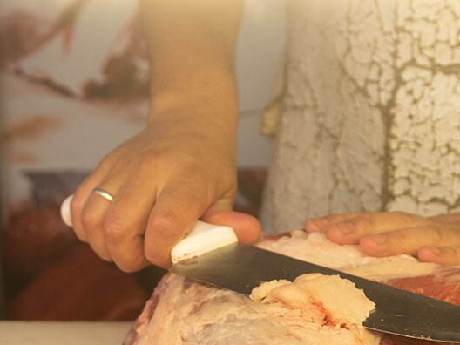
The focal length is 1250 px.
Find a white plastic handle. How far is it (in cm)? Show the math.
Location: (188, 242)
Endpoints: (60, 213), (234, 242)
Size in the image = sqrt((234 - 60)**2 + (242 - 213)**2) = 176 px
Physical size ~ 13.6 cm
Depth = focal length * physical size / size in the image = 1250 * 13.6 / 176 = 96.6 cm
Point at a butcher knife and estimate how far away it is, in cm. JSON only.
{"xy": [389, 301], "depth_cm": 89.9}
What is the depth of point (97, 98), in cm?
135.6
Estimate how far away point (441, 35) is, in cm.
114.4
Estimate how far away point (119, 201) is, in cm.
96.6
